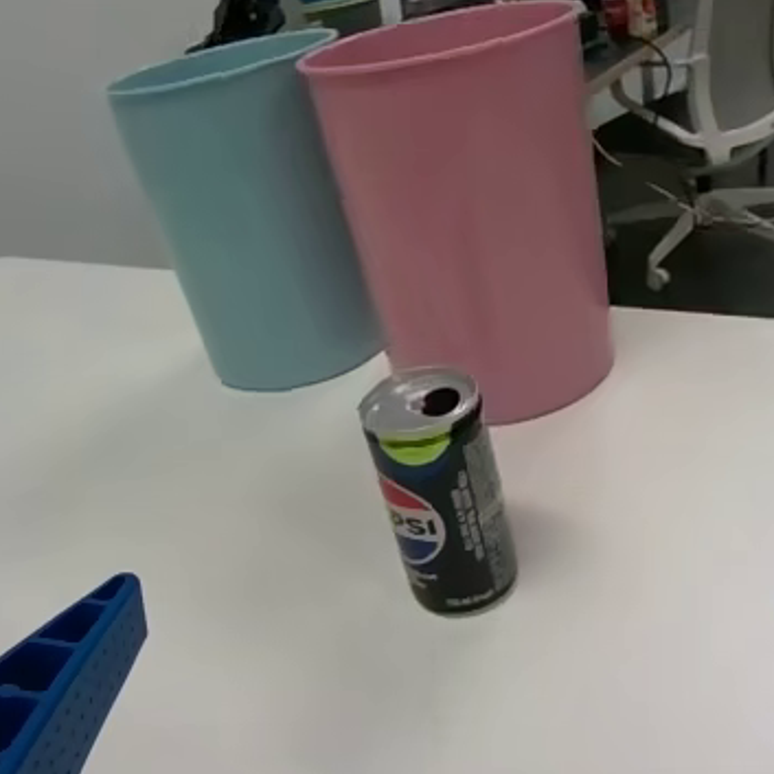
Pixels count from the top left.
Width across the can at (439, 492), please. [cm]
4.9 cm
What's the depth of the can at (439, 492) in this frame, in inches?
14.1 in
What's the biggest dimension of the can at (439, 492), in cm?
11.3 cm
